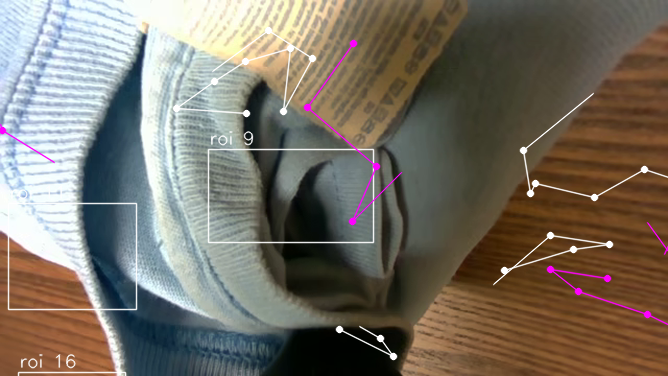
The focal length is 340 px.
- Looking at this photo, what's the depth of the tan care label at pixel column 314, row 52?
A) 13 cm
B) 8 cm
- B)
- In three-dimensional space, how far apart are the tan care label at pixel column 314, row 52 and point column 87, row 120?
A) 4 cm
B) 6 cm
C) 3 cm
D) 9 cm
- B)
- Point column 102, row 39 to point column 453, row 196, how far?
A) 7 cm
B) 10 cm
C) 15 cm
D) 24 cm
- B)
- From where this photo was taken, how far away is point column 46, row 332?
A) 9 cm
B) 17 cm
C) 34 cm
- B)
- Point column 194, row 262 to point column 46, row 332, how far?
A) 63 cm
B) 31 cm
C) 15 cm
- C)
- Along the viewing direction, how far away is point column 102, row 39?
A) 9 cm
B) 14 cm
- A)
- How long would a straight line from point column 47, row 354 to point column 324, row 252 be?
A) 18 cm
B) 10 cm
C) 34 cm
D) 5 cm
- A)
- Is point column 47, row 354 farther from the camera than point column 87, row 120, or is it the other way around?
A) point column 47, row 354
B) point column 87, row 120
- A)
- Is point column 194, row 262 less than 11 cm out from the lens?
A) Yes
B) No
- A)
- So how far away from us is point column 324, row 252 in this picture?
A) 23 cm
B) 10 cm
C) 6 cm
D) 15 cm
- B)
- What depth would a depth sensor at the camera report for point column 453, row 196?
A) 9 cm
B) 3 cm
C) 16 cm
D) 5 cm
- A)
